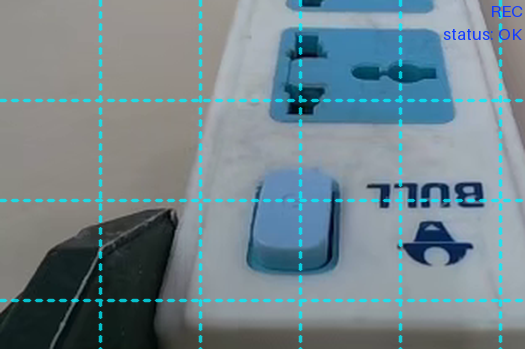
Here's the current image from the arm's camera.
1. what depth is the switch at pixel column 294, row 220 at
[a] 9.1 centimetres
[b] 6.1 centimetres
[a] 9.1 centimetres
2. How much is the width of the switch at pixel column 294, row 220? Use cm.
1.2 centimetres.
